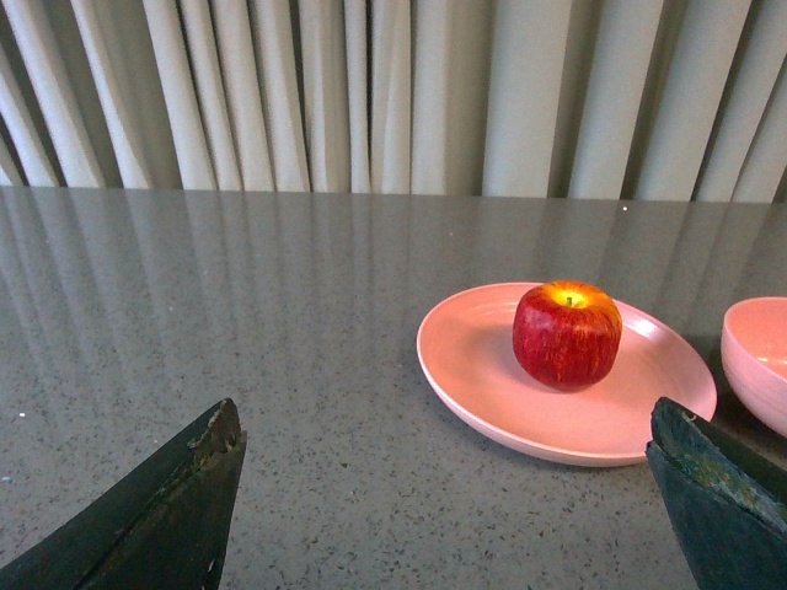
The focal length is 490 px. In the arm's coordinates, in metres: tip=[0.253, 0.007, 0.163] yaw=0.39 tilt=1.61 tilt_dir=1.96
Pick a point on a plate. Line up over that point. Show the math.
Plate: at (493, 380)
Going straight down, the gripper lands: below the image
Offset right in the image ~ 0.069 m
Offset up in the image ~ 0.203 m
Image right, in the arm's axes = (cos(yaw), sin(yaw)) = (cos(0.39), sin(0.39)) = (0.925, 0.380)
Image up, in the arm's axes = (-sin(yaw), cos(yaw)) = (-0.380, 0.925)
Move = offset right * image right + offset up * image up = 0.069 * (0.925, 0.380) + 0.203 * (-0.380, 0.925) = (-0.013, 0.214) m
New position = tip + move = (0.253, 0.007) + (-0.013, 0.214) = (0.240, 0.221) m
Distance to move = sqrt((-0.013)**2 + 0.214**2) = 0.214 m
Lined up before moving (within 0.02 m)? 0.214 >= 0.02, so no
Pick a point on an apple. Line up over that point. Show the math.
Apple: at (566, 334)
Going straight down, the gripper lands: below the image
Offset right in the image ~ 0.102 m
Offset up in the image ~ 0.177 m
Image right, in the arm's axes = (cos(yaw), sin(yaw)) = (cos(0.39), sin(0.39)) = (0.925, 0.380)
Image up, in the arm's axes = (-sin(yaw), cos(yaw)) = (-0.380, 0.925)
Move = offset right * image right + offset up * image up = 0.102 * (0.925, 0.380) + 0.177 * (-0.380, 0.925) = (0.027, 0.202) m
New position = tip + move = (0.253, 0.007) + (0.027, 0.202) = (0.280, 0.209) m
Distance to move = sqrt(0.027**2 + 0.202**2) = 0.204 m
Lined up before moving (within 0.02 m)? 0.204 >= 0.02, so no
